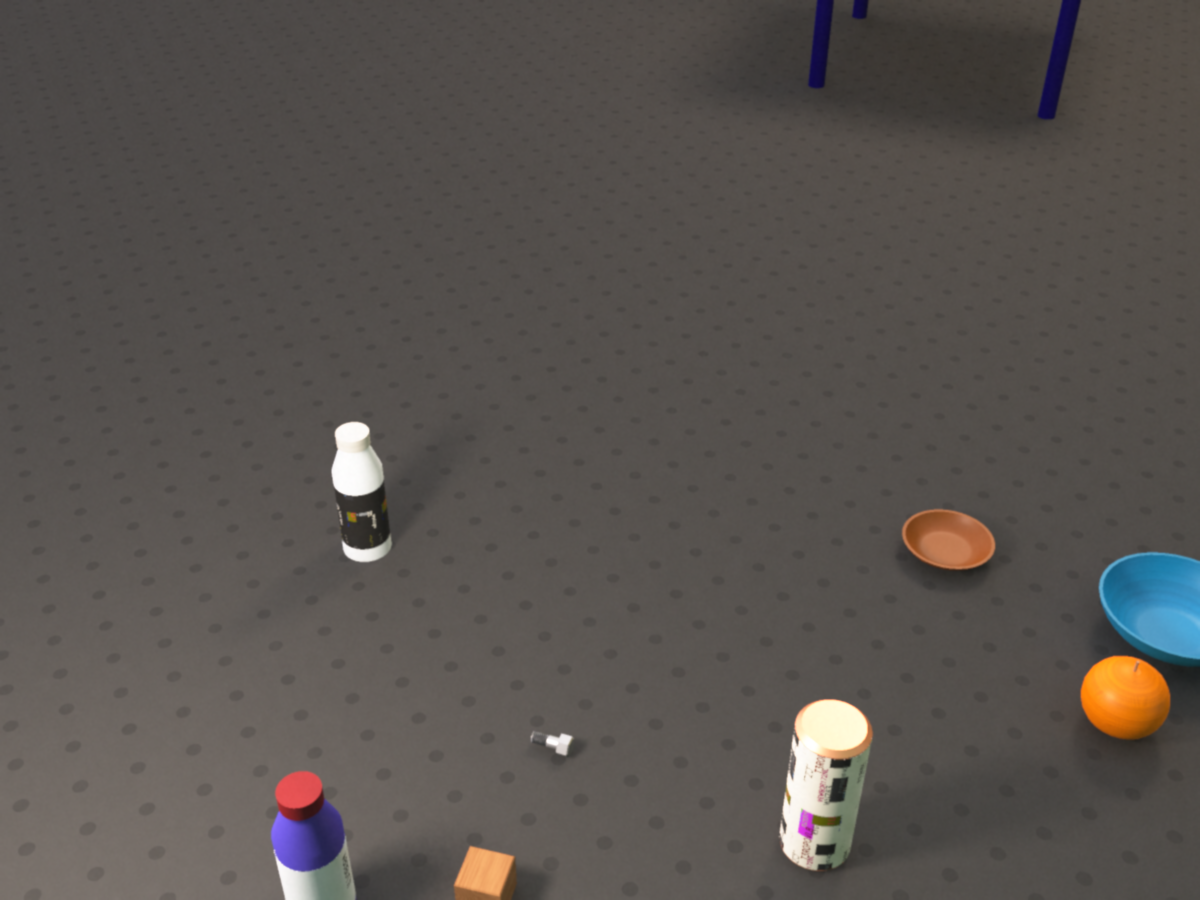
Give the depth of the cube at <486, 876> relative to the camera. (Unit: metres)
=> 0.916 metres
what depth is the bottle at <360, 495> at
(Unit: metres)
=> 1.185 metres
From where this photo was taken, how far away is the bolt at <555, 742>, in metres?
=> 1.042 metres
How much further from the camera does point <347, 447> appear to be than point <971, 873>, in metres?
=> 0.202 metres
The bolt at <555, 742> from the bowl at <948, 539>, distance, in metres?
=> 0.456 metres
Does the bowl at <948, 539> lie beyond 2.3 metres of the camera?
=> no
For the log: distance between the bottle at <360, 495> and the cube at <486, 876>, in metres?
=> 0.399 metres
